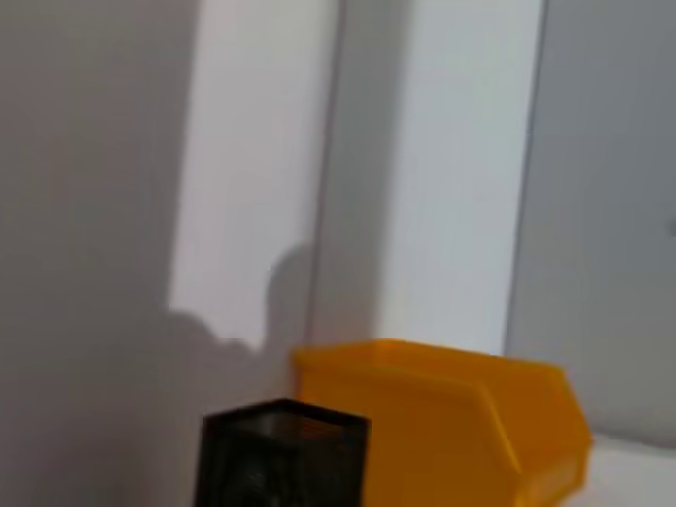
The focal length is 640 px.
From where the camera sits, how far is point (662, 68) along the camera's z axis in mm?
581

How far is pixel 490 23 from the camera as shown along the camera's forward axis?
1.767 feet

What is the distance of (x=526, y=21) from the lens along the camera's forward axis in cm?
59.4

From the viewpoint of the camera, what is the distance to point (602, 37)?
0.589 meters

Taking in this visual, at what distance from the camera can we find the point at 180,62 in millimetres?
312

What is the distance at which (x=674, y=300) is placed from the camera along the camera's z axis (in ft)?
1.878

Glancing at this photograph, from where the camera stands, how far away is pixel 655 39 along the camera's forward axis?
0.580 metres
